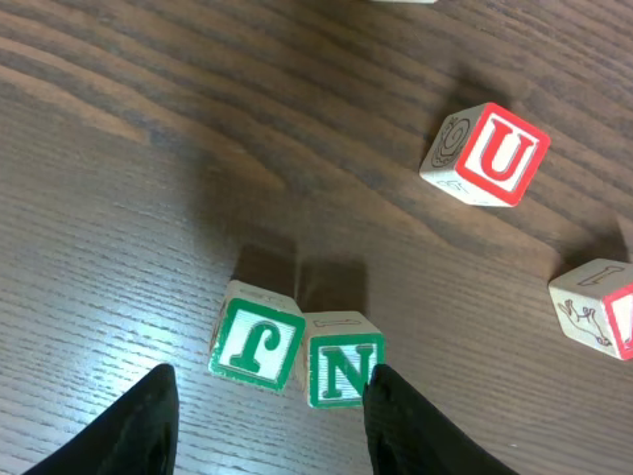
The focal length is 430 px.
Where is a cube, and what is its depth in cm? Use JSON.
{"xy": [260, 325], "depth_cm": 15.7}
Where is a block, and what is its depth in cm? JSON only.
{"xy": [489, 149], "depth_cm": 16.0}
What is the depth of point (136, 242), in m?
0.179
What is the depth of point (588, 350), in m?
0.207
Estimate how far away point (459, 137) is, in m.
0.165
